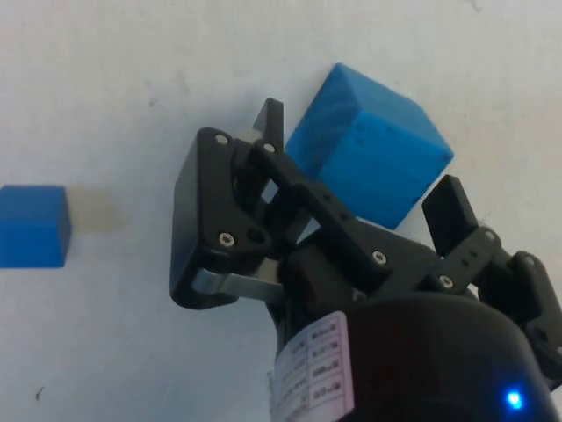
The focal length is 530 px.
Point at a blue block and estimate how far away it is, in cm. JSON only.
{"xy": [363, 140], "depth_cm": 21.1}
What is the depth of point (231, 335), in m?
0.347
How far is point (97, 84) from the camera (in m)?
0.236
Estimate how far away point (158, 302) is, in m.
0.321
